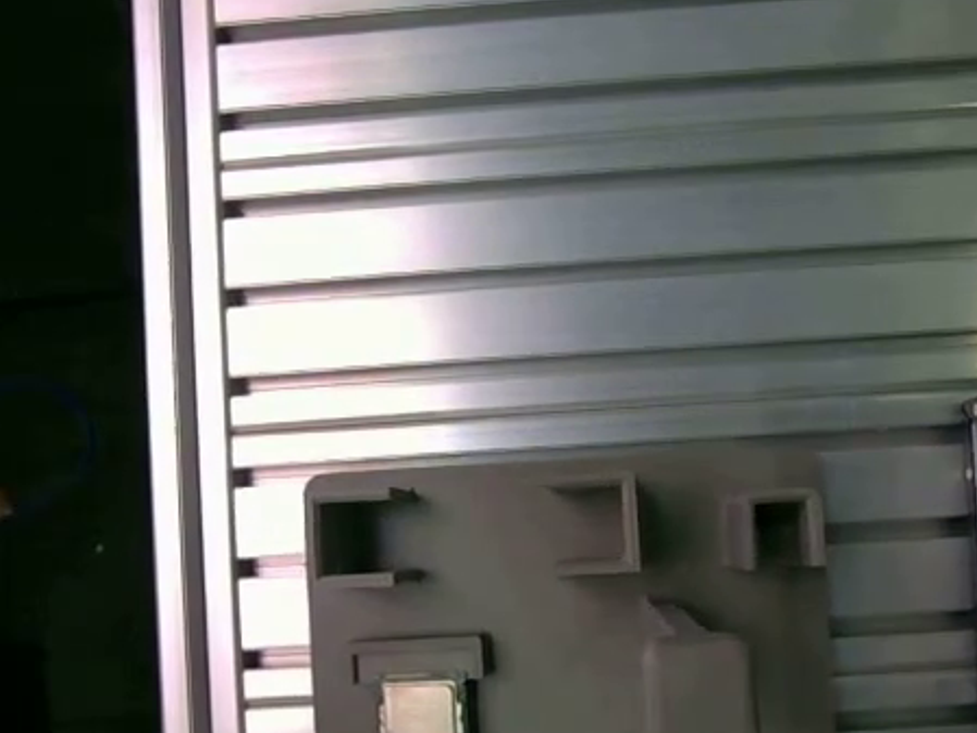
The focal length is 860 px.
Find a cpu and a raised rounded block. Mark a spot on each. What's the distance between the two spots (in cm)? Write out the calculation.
Cpu: pixel (423, 718), depth: about 34.9 cm
Raised rounded block: pixel (701, 684), depth: about 22.1 cm
Difference in the image plane: about 10.3 cm
Depth difference = 34.9 - 22.1 = 12.8 cm
Distance = sqrt(difference in the image plane^2 + depth difference^2) = sqrt(10.3^2 + 12.8^2) = 16.4 cm
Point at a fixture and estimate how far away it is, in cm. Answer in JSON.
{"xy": [577, 684], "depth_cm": 36.1}
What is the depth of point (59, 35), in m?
1.277
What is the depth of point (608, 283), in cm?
37.3
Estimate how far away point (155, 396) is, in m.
0.377
